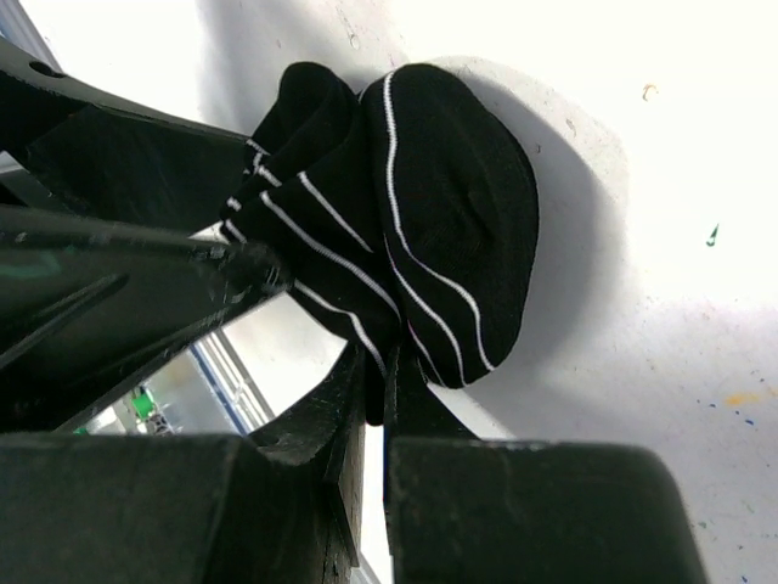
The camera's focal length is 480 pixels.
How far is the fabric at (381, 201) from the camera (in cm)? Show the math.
Physical size ≈ 8.8 cm
Opposite edges: (283, 75), (504, 359)
Size in pixels = sqrt((504 - 283)^2 + (359 - 75)^2) = 360 px
Depth = focal length * physical size / size in pixels = 480 * 8.8 / 360 = 11.7 cm
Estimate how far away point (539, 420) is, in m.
0.13
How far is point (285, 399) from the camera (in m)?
0.28
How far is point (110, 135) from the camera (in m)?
0.15
